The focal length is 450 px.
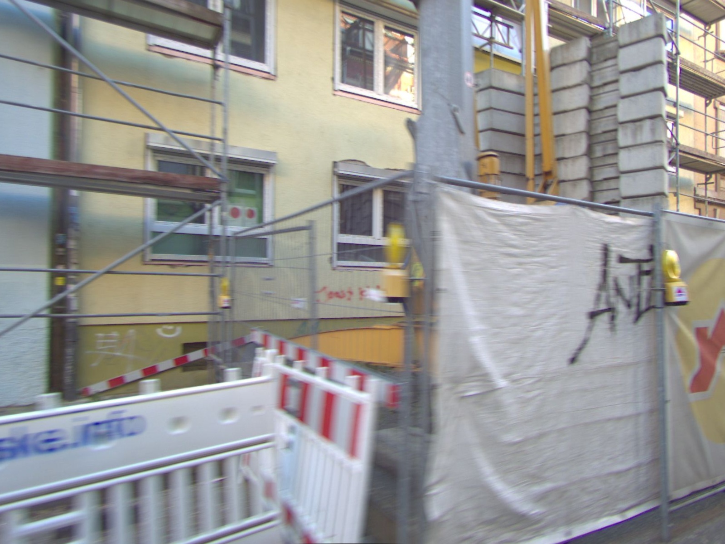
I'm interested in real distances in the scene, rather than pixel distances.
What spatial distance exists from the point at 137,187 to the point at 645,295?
5375 millimetres

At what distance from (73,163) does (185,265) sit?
6.16ft

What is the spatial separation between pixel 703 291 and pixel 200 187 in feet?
16.2

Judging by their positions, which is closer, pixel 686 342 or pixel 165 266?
pixel 686 342

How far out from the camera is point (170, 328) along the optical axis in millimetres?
5951

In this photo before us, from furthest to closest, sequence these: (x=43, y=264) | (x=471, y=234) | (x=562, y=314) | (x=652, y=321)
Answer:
(x=43, y=264)
(x=652, y=321)
(x=562, y=314)
(x=471, y=234)

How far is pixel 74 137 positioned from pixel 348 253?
4.08 meters

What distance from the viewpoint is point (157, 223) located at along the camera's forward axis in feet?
19.3

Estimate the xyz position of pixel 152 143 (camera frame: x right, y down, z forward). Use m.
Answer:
(-2.80, -1.64, 5.87)

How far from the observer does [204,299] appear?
6145 millimetres

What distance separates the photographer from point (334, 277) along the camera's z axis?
719 cm

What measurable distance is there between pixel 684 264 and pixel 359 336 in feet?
11.0

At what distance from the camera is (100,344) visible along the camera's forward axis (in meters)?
5.50

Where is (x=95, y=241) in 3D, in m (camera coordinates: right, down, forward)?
(-3.36, -0.36, 5.52)

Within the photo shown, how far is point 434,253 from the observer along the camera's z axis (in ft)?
6.53

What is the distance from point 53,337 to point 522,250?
5398 mm

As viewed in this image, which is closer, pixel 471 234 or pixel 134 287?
pixel 471 234

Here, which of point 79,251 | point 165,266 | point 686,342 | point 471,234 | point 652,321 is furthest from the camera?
point 165,266

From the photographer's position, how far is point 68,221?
532cm

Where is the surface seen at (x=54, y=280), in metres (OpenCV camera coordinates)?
(-3.64, 0.10, 5.18)

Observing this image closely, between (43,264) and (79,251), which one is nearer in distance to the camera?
(43,264)

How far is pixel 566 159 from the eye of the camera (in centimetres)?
565

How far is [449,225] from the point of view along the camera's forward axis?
6.75 feet
